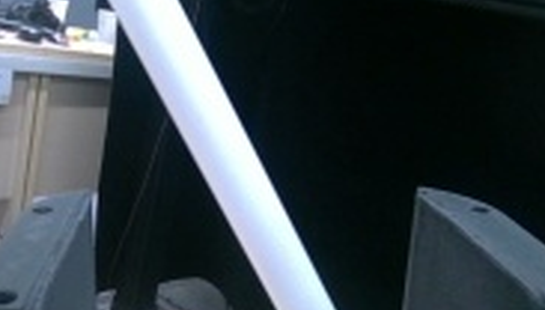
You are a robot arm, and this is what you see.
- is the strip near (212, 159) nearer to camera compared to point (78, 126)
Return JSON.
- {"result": true}
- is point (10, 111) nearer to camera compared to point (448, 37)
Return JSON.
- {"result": false}
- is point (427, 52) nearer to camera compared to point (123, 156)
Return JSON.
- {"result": true}
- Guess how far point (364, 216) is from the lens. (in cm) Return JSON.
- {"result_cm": 140}
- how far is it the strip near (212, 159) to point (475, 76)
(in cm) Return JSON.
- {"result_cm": 117}
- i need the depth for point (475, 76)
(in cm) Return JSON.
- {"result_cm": 123}
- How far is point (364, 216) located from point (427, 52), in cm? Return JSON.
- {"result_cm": 36}
